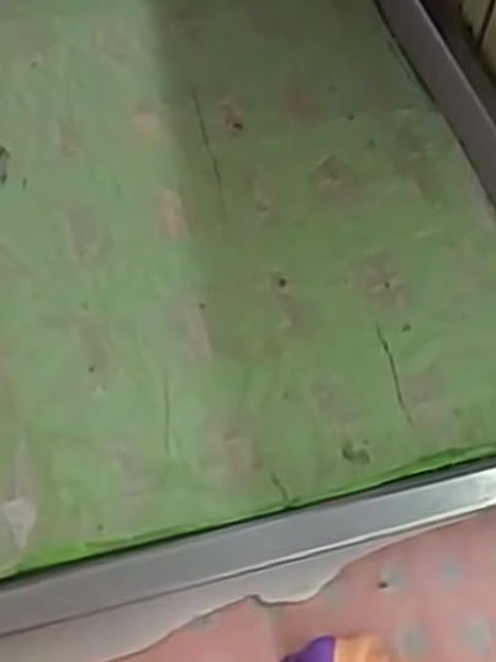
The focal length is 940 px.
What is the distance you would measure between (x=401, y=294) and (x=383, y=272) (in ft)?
0.039

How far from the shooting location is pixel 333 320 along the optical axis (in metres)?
0.356

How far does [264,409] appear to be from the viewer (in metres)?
0.332

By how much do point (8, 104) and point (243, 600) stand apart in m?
0.246

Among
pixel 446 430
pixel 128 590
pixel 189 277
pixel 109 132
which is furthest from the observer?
pixel 109 132

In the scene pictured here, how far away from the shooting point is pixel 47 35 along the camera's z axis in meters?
0.439

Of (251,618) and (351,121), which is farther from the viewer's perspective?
(351,121)

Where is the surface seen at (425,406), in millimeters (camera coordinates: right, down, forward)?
(62, 26, 334)

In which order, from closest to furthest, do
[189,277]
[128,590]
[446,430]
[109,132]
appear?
[128,590], [446,430], [189,277], [109,132]

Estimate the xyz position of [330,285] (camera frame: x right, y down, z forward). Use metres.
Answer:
(0.032, -0.018, 0.364)

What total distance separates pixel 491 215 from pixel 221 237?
11.1cm

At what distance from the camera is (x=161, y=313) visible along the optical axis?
14.03 inches

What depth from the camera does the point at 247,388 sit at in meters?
0.337

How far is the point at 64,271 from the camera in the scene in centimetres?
36.3

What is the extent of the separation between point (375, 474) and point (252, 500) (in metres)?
0.042

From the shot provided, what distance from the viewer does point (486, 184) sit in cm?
39.2

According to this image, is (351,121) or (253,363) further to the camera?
(351,121)

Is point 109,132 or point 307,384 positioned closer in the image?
point 307,384

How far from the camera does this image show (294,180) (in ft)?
1.291

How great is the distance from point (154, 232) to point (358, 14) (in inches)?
6.96

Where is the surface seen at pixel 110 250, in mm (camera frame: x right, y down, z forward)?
(-54, -32, 369)

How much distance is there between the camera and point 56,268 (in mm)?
364

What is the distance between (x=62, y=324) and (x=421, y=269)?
14.0 cm
